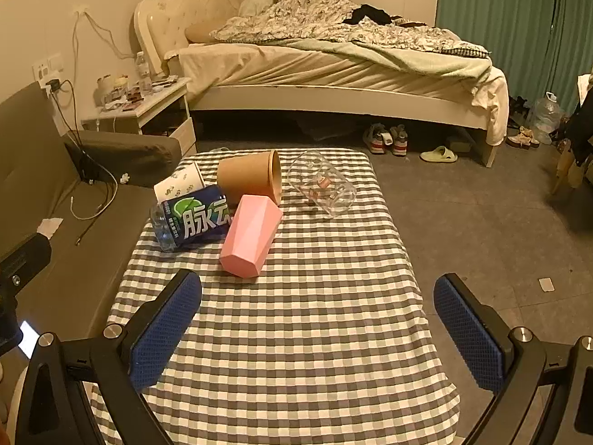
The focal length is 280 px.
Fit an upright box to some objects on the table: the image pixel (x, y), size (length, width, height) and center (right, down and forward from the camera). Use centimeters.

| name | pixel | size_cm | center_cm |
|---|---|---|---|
| pink plastic cup | [256, 219] | [9.7, 5.2, 5.9] | [-5.6, 2.5, 35.9] |

